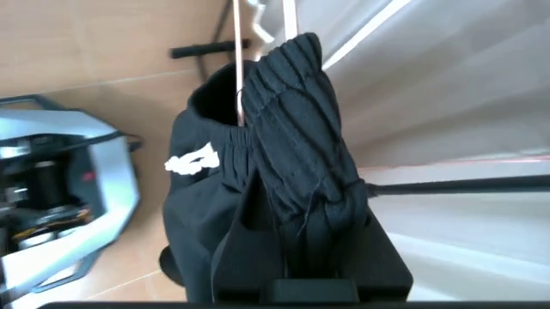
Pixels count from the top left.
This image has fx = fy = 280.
depth of the point at [156, 106]: 1.24 m
the point at [165, 118] depth value: 1.25 m
est. distance the point at [510, 21] to the point at [165, 118]: 1.19 m
the point at [468, 103] depth from viewpoint: 0.62 m
farther from lens, the point at [510, 21] or the point at [469, 255]: the point at [469, 255]
the point at [360, 135] z-depth: 1.02 m
